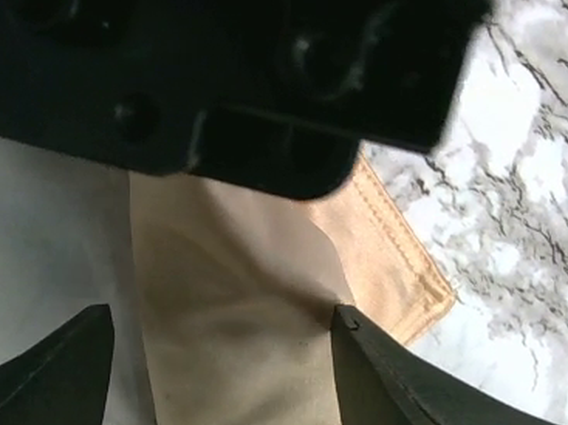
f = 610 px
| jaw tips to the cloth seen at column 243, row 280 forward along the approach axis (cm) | 0.7 |
